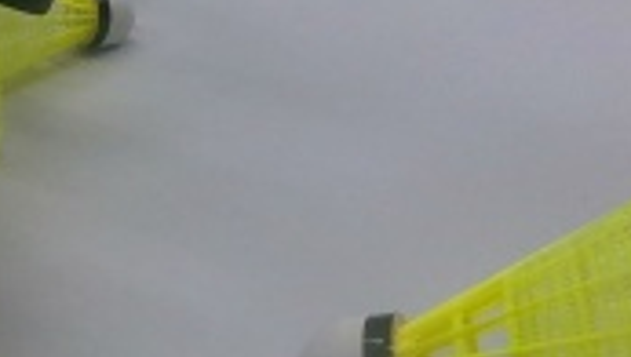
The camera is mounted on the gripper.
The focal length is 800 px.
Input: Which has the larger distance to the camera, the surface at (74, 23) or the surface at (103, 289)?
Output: the surface at (74, 23)
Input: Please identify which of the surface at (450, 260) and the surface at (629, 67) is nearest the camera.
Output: the surface at (450, 260)
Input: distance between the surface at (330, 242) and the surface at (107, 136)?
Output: about 0.098 m
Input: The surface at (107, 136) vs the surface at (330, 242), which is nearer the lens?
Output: the surface at (330, 242)
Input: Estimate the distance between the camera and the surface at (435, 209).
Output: about 0.248 m
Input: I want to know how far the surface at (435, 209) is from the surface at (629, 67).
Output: about 0.138 m
